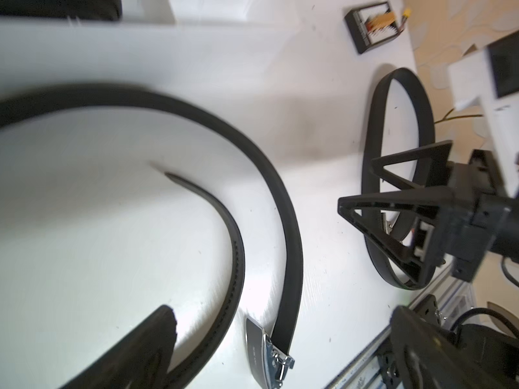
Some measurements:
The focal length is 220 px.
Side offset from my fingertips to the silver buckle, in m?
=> Left: 0.014 m
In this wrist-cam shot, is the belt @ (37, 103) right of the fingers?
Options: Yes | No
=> No
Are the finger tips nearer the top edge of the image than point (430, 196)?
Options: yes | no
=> no
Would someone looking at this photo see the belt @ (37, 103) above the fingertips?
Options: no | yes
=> yes
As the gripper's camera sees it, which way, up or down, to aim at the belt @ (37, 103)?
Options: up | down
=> up
